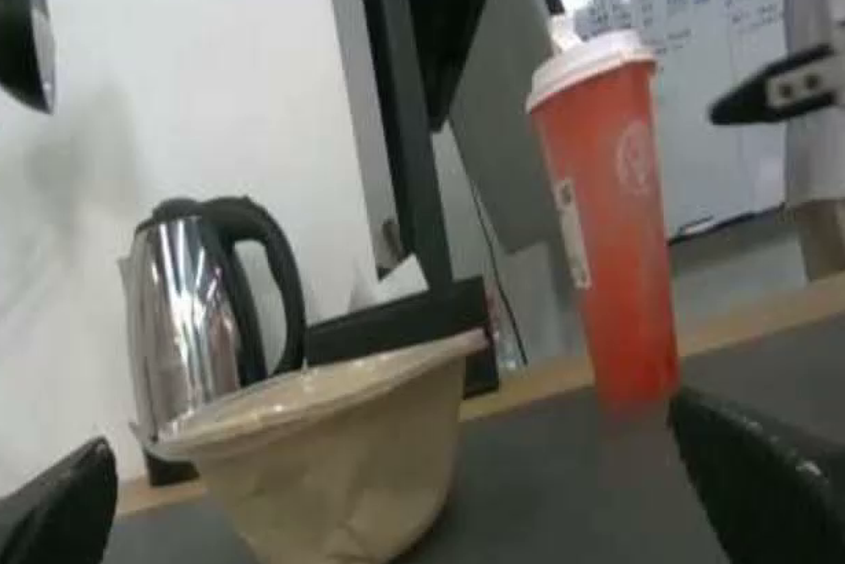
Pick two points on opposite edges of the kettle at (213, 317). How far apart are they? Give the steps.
True size: about 19.6 cm
Edge pixels: (128, 324), (304, 310)
Apparent size = sqrt((304 - 128)^2 + (324 - 310)^2) = 177 px
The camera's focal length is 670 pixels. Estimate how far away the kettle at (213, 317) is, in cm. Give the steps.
Depth = focal length * true size / apparent size = 670 * 19.6 / 177 = 74.2 cm
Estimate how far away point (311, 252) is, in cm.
86.1
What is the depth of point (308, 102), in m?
0.849
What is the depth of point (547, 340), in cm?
287.2
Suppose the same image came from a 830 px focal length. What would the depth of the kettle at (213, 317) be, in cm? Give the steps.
Depth = focal length * true size / apparent size = 830 * 19.6 / 177 = 91.9 cm
